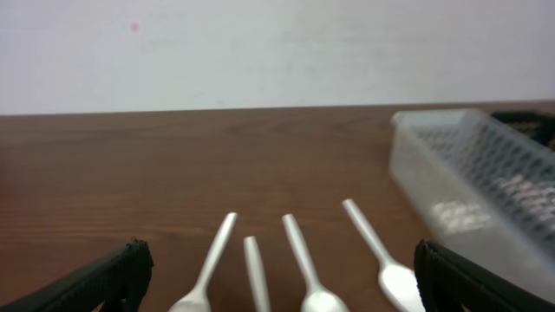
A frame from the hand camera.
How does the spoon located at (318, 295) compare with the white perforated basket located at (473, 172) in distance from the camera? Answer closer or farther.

Closer.

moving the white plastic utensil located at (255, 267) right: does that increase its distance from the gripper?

No.

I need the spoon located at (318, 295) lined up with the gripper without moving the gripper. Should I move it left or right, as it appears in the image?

Left.

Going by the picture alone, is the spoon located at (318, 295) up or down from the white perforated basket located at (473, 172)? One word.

Down.

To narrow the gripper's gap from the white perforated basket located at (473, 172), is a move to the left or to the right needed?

Right.

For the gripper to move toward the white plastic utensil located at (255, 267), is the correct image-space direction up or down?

Down.

